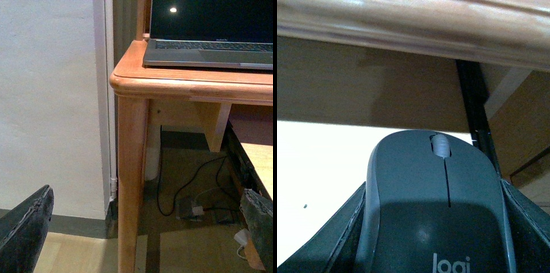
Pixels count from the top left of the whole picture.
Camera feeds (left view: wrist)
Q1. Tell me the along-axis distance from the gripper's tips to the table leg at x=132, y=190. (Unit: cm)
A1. 23.8 centimeters

